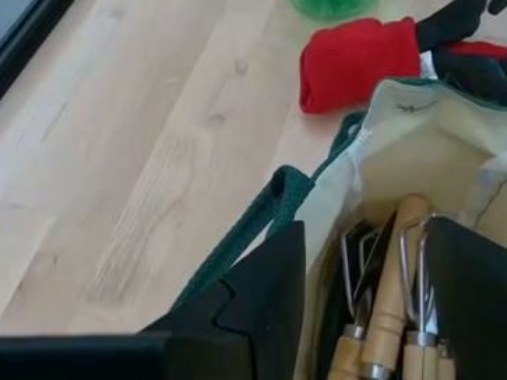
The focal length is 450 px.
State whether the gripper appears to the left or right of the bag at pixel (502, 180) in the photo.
left
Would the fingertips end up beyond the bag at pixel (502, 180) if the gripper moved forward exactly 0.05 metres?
no
